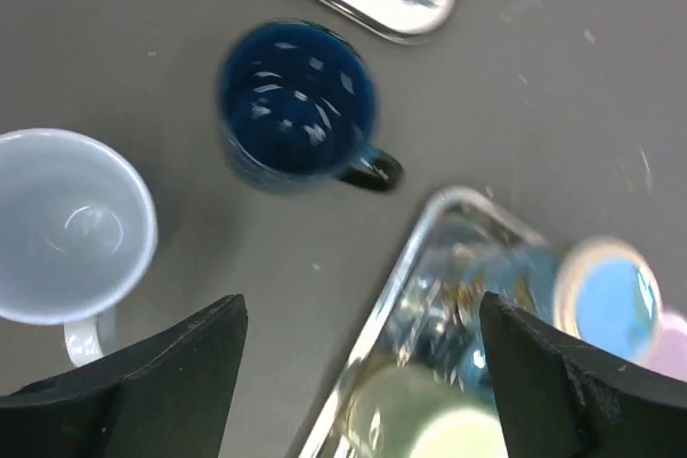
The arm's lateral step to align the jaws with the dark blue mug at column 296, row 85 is 0.04 metres left.
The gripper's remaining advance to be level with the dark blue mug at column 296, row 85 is 0.19 metres.
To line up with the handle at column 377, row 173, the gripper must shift right.
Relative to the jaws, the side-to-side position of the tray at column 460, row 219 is 0.08 metres right.
